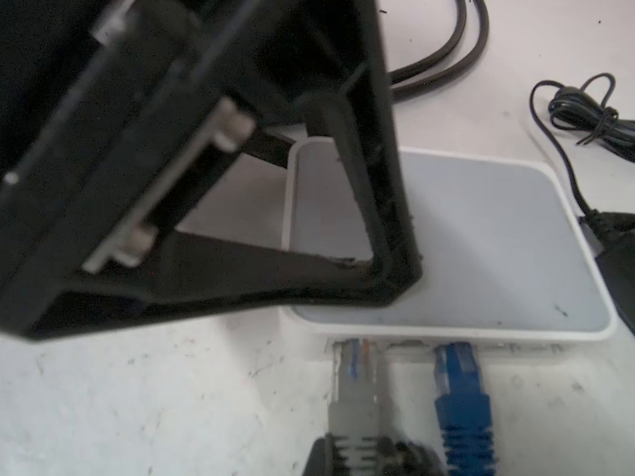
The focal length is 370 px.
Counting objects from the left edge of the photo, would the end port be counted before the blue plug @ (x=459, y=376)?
Yes
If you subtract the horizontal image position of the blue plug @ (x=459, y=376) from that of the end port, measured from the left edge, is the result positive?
No
